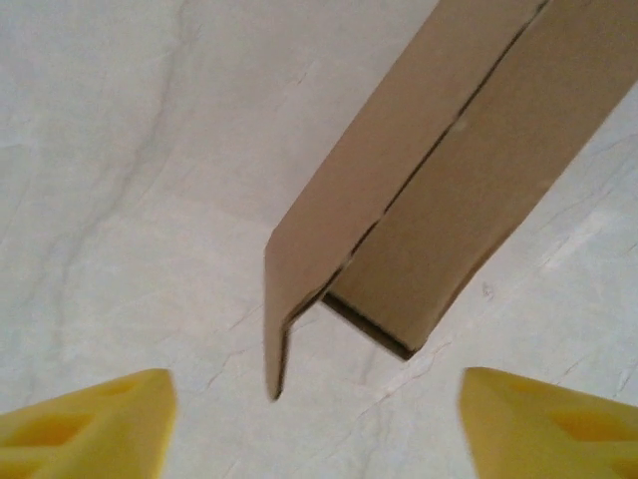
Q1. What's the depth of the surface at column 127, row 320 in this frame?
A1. 0.250 meters

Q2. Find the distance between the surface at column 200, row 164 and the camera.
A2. 0.234 meters

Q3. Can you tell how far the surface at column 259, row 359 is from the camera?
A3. 0.248 meters

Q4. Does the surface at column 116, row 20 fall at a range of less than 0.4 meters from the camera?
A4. yes

